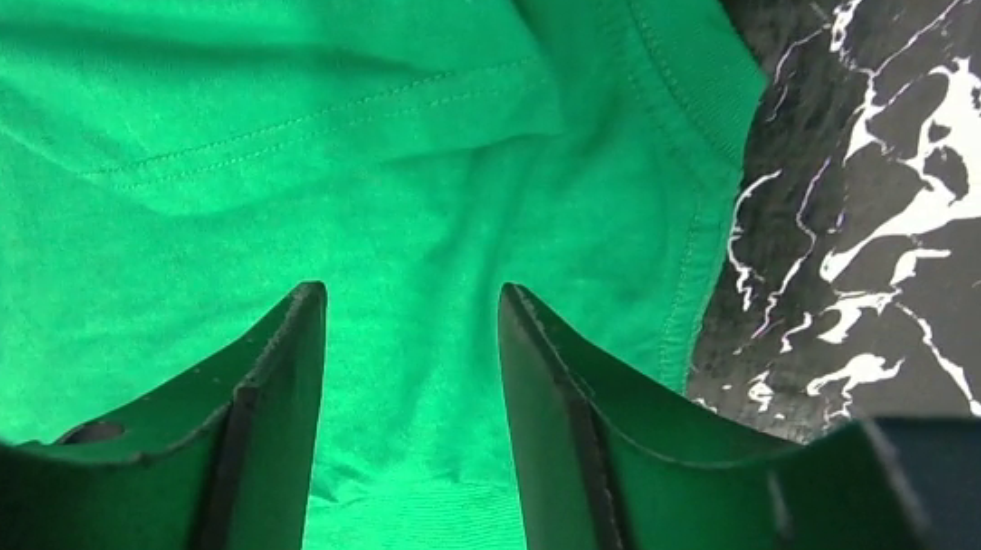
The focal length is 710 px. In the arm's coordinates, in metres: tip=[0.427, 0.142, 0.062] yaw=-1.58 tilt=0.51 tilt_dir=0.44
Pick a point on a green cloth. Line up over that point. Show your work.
Green cloth: at (200, 38)
Spot straight below the gripper: (452, 211)
Error right in the picture ≈ -0.066 m
Error up in the picture ≈ 0.044 m
Picture right, in the arm's axes = (cos(yaw), sin(yaw)) = (cos(-1.58), sin(-1.58)) = (-0.009, -1.000)
Picture up, in the arm's axes = (-sin(yaw), cos(yaw)) = (1.000, -0.009)
Move = error right · picture right + error up · picture up = -0.066 · (-0.009, -1.000) + 0.044 · (1.000, -0.009) = (0.045, 0.066) m
Goal = tip + move = (0.427, 0.142) + (0.045, 0.066) = (0.472, 0.208) m
Distance to move = √(0.045² + 0.066²) = 0.080 m
Already lined up (within 0.02 m)? 0.080 ≥ 0.02, so no
